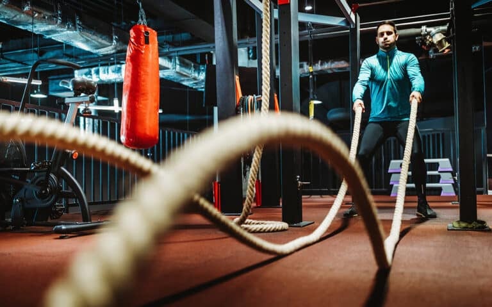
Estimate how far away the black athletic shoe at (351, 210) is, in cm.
351.2
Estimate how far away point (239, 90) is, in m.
3.523
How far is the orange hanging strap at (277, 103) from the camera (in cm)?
417.2
